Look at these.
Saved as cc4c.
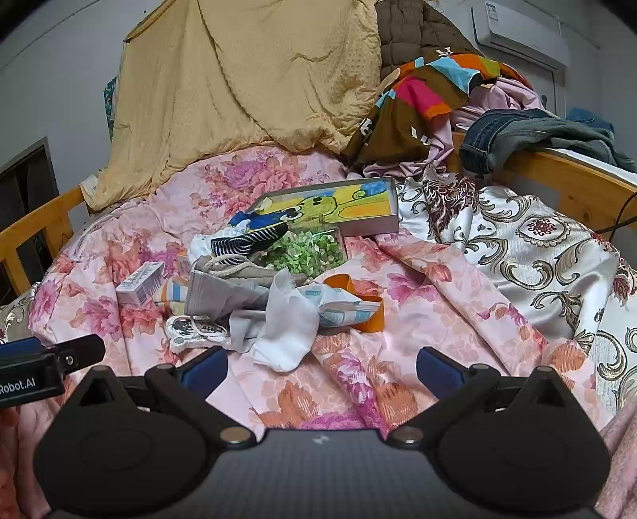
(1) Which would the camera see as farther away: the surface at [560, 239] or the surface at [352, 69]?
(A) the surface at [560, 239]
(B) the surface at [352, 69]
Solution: B
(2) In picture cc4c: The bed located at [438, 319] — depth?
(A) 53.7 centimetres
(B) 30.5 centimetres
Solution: B
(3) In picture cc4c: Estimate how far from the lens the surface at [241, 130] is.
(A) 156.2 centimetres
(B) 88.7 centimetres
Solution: B
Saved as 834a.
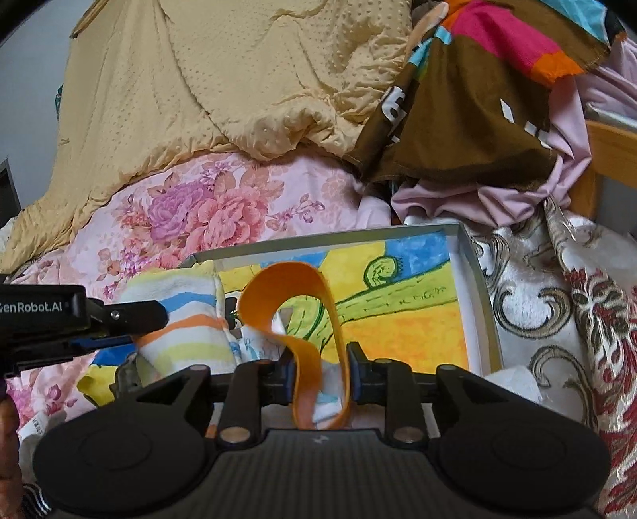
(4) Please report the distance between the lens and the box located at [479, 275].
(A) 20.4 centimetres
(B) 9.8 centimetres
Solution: A
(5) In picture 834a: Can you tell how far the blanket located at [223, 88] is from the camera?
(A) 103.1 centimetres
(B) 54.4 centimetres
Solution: B
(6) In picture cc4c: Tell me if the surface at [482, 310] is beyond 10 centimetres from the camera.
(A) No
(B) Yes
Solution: B
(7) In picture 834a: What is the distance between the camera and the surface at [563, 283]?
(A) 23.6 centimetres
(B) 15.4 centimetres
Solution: B
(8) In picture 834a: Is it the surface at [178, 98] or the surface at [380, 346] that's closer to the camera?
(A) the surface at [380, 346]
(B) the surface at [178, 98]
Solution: A
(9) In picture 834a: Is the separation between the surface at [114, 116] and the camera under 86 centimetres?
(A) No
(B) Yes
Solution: B
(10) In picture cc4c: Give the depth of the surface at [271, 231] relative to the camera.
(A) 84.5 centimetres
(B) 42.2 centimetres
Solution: B
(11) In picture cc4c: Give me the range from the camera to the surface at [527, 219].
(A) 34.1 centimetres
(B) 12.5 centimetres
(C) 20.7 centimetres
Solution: A
